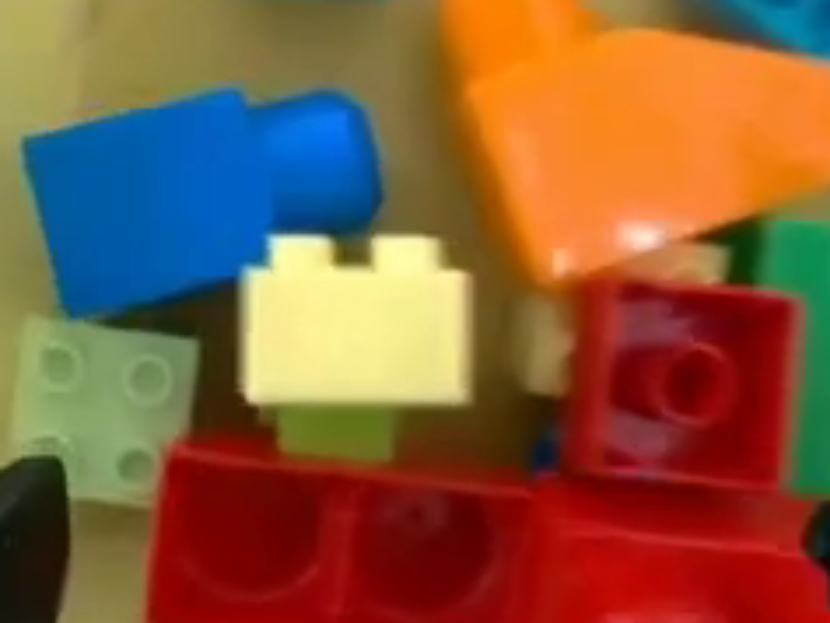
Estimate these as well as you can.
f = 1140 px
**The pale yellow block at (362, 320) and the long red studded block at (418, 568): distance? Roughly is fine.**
About 56 millimeters.

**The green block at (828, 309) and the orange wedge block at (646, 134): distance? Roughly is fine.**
About 45 millimeters.

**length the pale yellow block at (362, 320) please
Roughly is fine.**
About 34 millimeters.

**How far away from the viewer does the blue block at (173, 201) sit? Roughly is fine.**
About 196 millimeters.

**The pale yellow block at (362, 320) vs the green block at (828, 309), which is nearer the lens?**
The pale yellow block.

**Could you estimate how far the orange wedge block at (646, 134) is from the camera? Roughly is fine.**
About 195 millimeters.

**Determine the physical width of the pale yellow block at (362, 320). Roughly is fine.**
About 20 millimeters.

